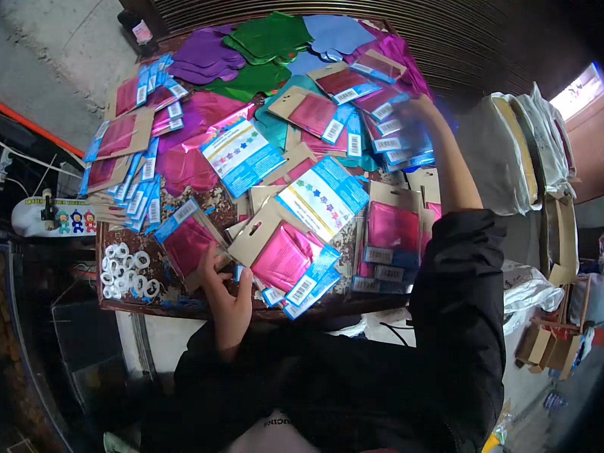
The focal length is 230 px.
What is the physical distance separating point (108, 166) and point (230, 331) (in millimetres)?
387

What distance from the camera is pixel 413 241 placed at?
0.41m

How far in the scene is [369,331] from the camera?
1066 mm

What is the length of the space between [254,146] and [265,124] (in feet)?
0.21

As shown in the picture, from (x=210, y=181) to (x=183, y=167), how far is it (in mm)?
70

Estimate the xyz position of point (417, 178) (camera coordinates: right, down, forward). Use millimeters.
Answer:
(248, -100, 447)

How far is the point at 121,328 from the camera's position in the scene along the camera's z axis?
0.87 m

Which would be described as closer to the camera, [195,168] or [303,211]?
[303,211]

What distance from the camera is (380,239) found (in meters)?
0.40

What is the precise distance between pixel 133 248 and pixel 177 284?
138mm

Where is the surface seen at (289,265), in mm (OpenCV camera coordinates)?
(-20, 63, 372)

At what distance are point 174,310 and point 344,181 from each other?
41.8 cm

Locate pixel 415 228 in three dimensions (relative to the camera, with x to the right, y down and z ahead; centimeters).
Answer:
(22.0, 0.3, 41.2)

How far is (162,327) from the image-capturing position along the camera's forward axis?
1032mm

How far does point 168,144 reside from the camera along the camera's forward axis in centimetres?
42.9

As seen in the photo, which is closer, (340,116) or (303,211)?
(303,211)

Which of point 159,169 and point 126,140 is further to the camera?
point 159,169

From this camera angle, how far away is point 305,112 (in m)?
0.44

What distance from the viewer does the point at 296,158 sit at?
0.43m

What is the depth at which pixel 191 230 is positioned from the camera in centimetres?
41.4

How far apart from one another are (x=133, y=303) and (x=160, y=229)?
0.18 m
